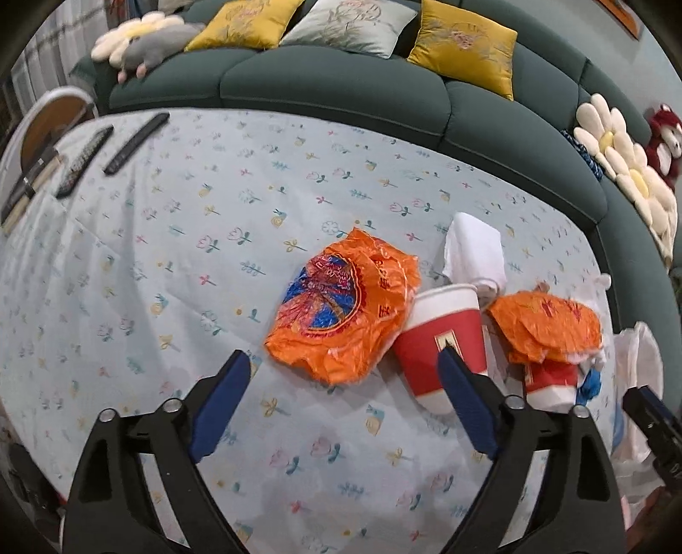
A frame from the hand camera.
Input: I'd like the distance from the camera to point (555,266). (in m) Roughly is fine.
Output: 0.27 meters, roughly.
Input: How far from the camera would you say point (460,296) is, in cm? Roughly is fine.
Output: I'd say 18 centimeters.
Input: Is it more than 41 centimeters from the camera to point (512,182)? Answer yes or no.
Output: yes
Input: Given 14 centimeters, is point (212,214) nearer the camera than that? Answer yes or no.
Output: no
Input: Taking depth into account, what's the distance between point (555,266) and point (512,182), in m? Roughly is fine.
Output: ~0.52 meters
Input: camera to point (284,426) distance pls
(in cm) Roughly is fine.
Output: Looks like 16 centimeters.
